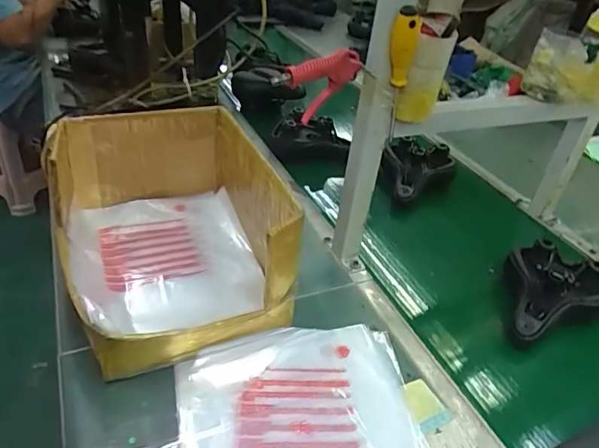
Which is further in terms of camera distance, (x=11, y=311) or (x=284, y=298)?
(x=11, y=311)

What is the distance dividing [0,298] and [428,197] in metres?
1.366

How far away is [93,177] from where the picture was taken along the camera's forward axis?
3.004 feet

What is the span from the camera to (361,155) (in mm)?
796

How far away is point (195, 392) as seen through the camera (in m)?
0.669

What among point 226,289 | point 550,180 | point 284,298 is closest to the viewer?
point 284,298

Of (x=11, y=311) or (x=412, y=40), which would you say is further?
(x=11, y=311)

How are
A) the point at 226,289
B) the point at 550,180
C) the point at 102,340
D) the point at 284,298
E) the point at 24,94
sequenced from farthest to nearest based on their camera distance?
the point at 24,94 > the point at 550,180 > the point at 226,289 > the point at 284,298 > the point at 102,340

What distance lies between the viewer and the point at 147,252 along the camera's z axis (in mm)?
853

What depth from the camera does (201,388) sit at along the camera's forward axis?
67.4 centimetres

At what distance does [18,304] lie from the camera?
5.012 ft

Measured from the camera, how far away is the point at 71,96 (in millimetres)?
1250

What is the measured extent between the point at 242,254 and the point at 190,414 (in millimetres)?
318

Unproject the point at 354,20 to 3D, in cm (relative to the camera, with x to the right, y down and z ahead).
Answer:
(21.6, -79.3, 186.4)

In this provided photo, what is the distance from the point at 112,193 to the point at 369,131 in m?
0.527

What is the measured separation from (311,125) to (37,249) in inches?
44.61

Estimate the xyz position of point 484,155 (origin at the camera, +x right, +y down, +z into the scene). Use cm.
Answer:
(52.9, -19.7, 136.9)

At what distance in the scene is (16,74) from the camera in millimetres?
1445

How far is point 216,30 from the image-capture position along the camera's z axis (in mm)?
1188

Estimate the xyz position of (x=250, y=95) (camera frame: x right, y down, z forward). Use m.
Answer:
(-0.139, -0.369, 1.375)

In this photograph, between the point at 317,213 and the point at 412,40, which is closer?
the point at 412,40

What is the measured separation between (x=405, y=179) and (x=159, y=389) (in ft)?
2.289

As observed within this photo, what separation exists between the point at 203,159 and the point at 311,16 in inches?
42.06
